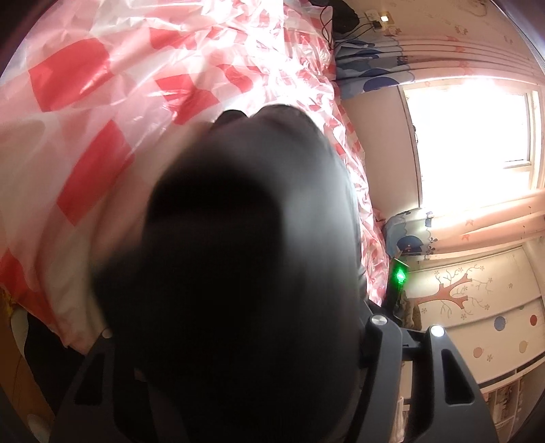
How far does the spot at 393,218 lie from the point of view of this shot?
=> ~137 centimetres
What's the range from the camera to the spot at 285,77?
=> ~45 centimetres
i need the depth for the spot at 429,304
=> ~137 centimetres
